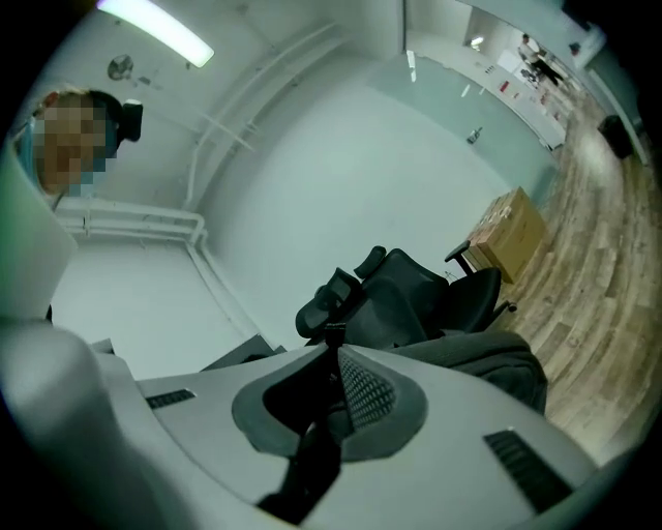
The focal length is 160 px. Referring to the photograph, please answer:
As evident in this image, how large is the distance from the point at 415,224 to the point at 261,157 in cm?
219.2

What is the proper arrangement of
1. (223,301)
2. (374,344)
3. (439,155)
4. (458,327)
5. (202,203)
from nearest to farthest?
1. (374,344)
2. (458,327)
3. (439,155)
4. (223,301)
5. (202,203)

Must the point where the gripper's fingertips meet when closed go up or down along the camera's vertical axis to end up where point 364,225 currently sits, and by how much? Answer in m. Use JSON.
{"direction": "up", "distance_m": 0.468}

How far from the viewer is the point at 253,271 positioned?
1.847m

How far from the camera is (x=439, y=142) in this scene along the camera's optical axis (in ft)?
4.121

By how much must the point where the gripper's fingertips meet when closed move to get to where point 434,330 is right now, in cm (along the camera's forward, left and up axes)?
(72.3, -64.0, -35.2)

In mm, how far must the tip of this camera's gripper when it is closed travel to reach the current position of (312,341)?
646

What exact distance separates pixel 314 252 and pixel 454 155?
6.243 ft

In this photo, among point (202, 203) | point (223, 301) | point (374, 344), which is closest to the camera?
point (374, 344)

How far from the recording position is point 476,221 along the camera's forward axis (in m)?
1.250

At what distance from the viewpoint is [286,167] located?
5.717ft

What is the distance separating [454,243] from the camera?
1.335 metres

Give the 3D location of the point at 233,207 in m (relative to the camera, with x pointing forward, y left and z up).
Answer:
(1.949, 1.441, 0.840)

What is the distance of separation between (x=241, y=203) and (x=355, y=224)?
5.287ft

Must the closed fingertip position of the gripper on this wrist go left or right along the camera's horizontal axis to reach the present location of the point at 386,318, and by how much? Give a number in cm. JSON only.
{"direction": "right", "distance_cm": 18.6}

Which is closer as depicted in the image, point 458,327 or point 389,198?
point 458,327

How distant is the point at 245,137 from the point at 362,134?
1.905 metres

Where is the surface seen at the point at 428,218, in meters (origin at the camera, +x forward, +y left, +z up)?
(1.386, -0.957, 0.469)

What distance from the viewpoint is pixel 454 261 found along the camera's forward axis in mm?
1343

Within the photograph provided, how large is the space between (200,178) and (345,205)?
223.5 centimetres

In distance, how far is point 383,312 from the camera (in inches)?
19.95

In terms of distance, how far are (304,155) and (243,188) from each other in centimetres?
98.8

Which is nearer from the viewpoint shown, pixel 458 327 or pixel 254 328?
pixel 458 327

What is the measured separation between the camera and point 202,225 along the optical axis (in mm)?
1694

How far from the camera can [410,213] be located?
1.431 m

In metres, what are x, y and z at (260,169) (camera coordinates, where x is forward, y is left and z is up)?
(1.842, 1.010, 1.336)

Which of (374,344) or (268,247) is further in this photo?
(268,247)
